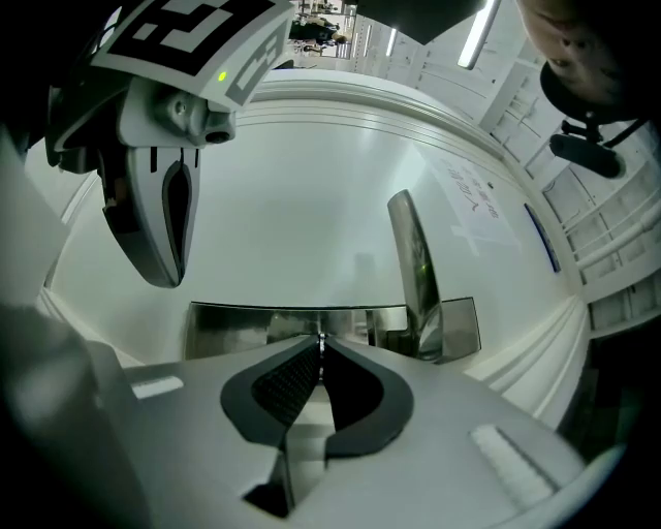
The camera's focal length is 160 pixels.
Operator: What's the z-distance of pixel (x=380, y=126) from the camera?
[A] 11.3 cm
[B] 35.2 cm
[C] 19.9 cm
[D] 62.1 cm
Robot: [B] 35.2 cm
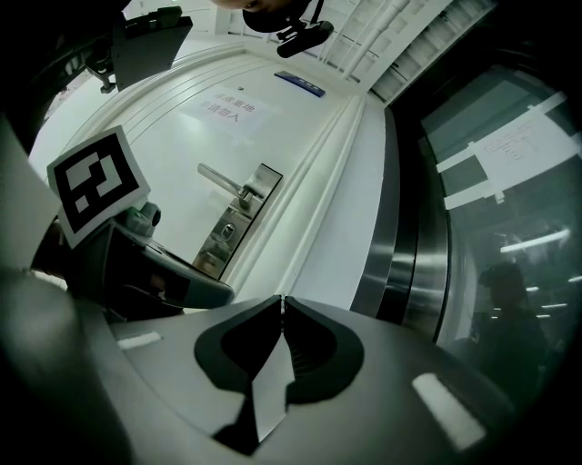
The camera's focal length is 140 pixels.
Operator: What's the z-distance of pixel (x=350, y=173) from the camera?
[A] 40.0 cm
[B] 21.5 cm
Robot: [A] 40.0 cm
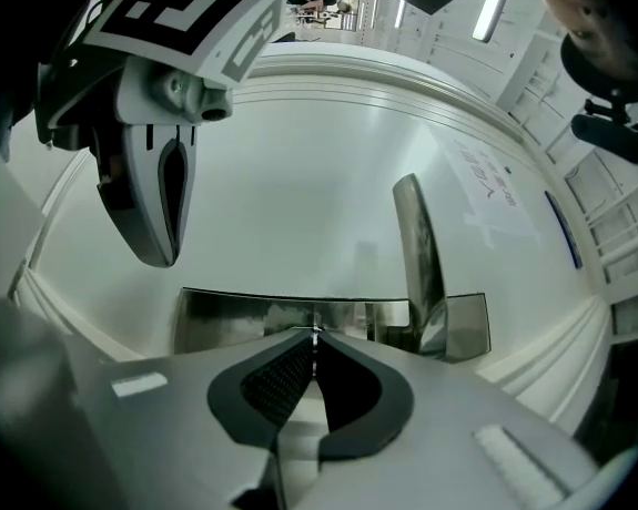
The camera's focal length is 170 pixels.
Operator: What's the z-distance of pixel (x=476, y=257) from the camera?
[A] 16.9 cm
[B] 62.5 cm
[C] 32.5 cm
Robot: [A] 16.9 cm
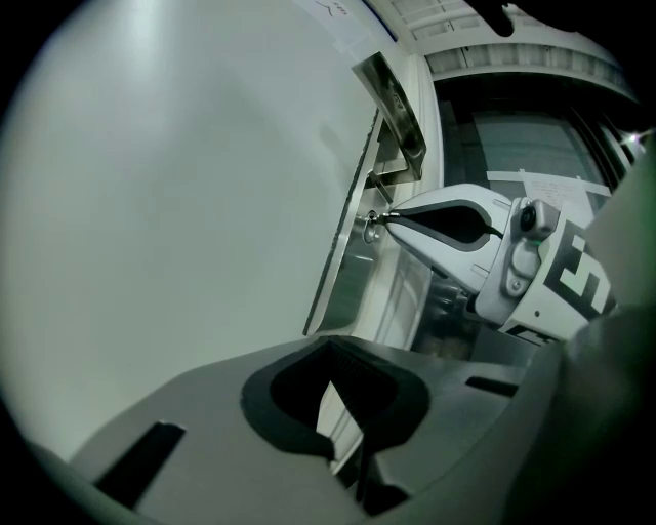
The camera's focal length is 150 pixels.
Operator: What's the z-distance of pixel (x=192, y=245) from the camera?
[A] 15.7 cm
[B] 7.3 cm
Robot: [B] 7.3 cm
